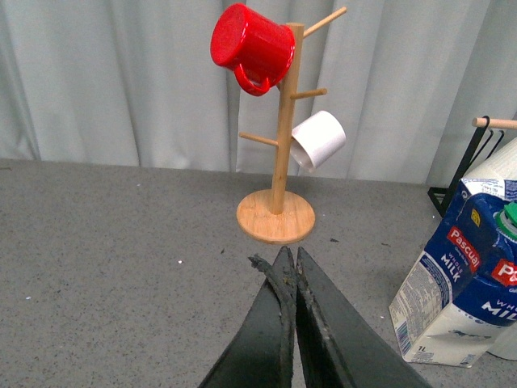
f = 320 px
(1) Does moving the milk carton located at 455,302 to where the small white cup is mean moving it farther from the camera or closer to the camera?
Solution: farther
(2) Judging by the photo, is the milk carton located at 455,302 more to the left or more to the right than the small white cup?
Solution: right
(3) As seen in the frame, should the wooden mug tree be carried up or down to reach the red mug?
Solution: up
(4) For the milk carton located at 455,302, the stationary target, which direction must the wooden mug tree be moved horizontally in the image?
Solution: right
(5) Would a robot that picked up the red mug and carried it to the wooden mug tree need to move it farther from the camera or closer to the camera?
Solution: farther
(6) Left or right: which way does the milk carton located at 455,302 travel to reach the red mug in this shot?
Solution: left
